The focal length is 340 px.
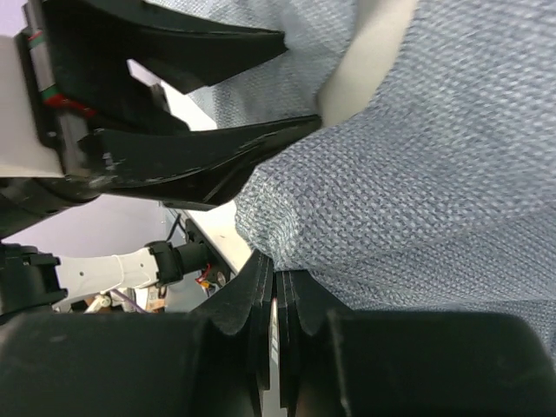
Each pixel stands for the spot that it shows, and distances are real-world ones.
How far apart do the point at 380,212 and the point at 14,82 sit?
13.5cm

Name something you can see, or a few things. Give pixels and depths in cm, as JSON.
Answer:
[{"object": "pillowcase", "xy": [417, 174], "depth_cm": 11.3}]

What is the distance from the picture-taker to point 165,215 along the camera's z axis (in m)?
0.927

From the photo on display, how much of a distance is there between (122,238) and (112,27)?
0.905 metres

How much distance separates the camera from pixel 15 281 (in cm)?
40.8

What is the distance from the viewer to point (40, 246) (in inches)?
33.39

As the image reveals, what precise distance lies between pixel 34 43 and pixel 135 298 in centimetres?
107.2

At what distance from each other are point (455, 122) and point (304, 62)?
0.090 meters

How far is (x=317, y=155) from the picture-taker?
4.52 inches

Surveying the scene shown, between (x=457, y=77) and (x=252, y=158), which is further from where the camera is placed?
(x=252, y=158)

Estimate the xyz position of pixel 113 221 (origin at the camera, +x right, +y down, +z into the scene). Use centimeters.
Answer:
(-45.2, 3.0, 92.8)

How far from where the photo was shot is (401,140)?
0.119 meters

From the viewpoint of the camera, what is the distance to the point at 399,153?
11.7cm

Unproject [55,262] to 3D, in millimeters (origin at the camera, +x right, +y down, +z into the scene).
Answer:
(-303, 70, 457)

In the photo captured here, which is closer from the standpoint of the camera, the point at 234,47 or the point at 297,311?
the point at 297,311

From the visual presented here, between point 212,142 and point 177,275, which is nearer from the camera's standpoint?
point 212,142

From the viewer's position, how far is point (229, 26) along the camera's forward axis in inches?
6.72

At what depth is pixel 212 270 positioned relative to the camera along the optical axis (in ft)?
2.391
